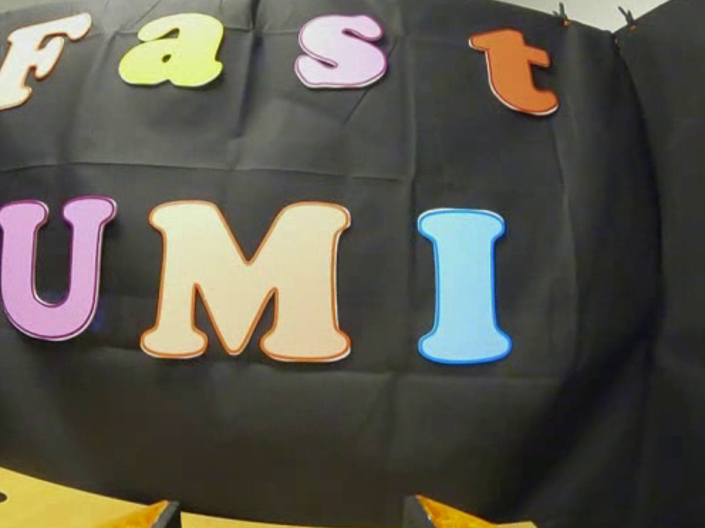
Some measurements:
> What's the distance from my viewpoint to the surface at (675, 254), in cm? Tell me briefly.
79.0 cm or so.
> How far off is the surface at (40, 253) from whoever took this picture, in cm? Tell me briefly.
About 77.8 cm from the camera.
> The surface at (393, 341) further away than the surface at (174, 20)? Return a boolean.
False
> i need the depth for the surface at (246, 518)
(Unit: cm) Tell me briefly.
About 69.5 cm from the camera.
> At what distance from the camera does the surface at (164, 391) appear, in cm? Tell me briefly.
About 72.9 cm.
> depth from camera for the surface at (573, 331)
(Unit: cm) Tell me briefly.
Depth: 75.9 cm.
